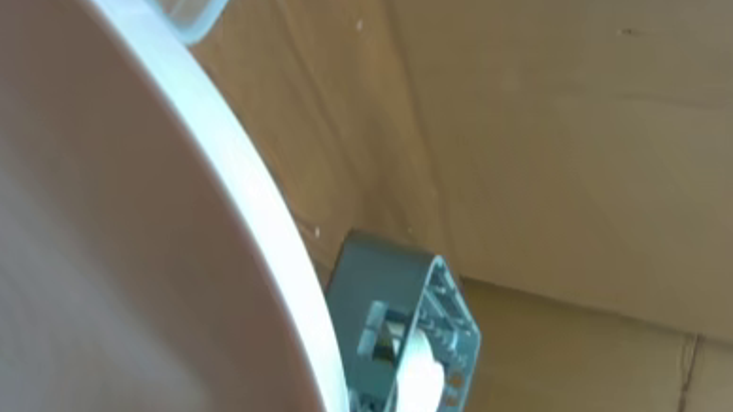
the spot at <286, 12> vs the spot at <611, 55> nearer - The spot at <286, 12>
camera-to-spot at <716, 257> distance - 89.2 centimetres
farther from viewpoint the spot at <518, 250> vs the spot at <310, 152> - The spot at <518, 250>
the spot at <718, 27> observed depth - 55.4 centimetres
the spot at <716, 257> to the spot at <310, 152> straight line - 65.5 centimetres
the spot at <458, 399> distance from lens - 101.7 centimetres
